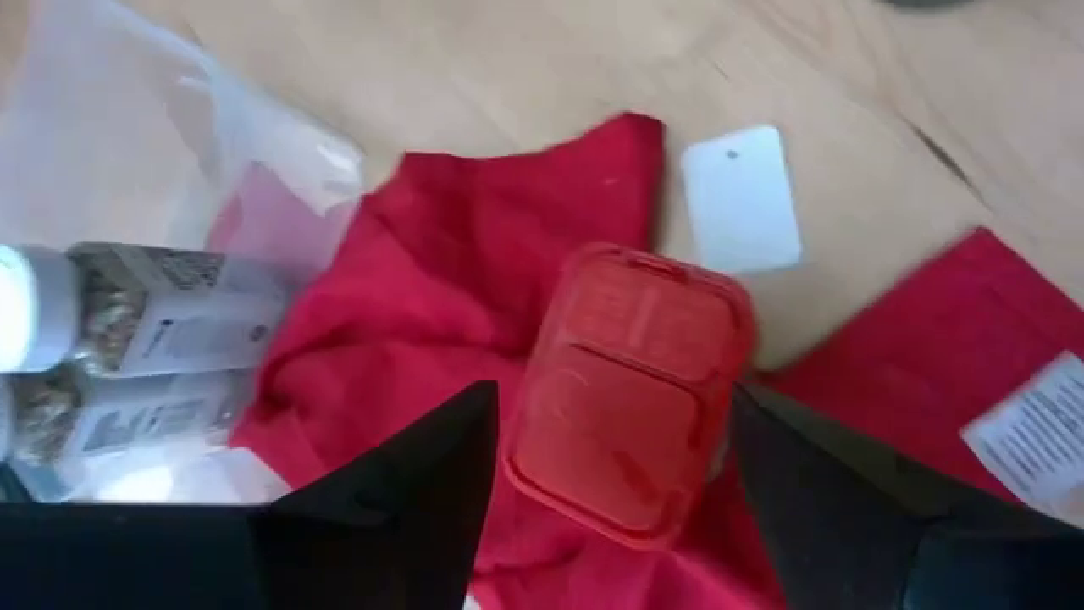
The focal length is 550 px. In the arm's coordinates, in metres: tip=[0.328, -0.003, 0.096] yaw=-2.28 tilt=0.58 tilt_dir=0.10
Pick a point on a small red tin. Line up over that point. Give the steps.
Small red tin: pixel (627, 390)
Spot straight below the gripper: (618, 398)
Offset right in the picture ≈ 0.001 m
Offset up in the picture ≈ 0.002 m
Picture right, in the arm's axes = (cos(yaw), sin(yaw)) = (cos(-2.28), sin(-2.28)) = (-0.651, -0.759)
Picture up, in the arm's axes = (-sin(yaw), cos(yaw)) = (0.759, -0.651)
Move = offset right · picture right + offset up · picture up = 0.001 · (-0.651, -0.759) + 0.002 · (0.759, -0.651) = (0.001, -0.002) m
Goal = tip + move = (0.328, -0.003) + (0.001, -0.002) = (0.329, -0.005) m
Distance to move = √(0.001² + (-0.002)²) = 0.002 m
Lined up to begin with (within 0.02 m)? 0.002 < 0.02, so yes
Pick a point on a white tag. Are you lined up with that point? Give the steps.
White tag: pixel (742, 200)
Spot straight below the gripper: (618, 398)
Offset right in the picture ≈ 0.017 m
Offset up in the picture ≈ 0.062 m
Picture right, in the arm's axes = (cos(yaw), sin(yaw)) = (cos(-2.28), sin(-2.28)) = (-0.651, -0.759)
Picture up, in the arm's axes = (-sin(yaw), cos(yaw)) = (0.759, -0.651)
Move = offset right · picture right + offset up · picture up = 0.017 · (-0.651, -0.759) + 0.062 · (0.759, -0.651) = (0.036, -0.053) m
Goal = tip + move = (0.328, -0.003) + (0.036, -0.053) = (0.364, -0.056) m
Distance to move = √(0.036² + (-0.053)²) = 0.064 m
Lined up (within 0.02 m)? 0.064 ≥ 0.02, so no
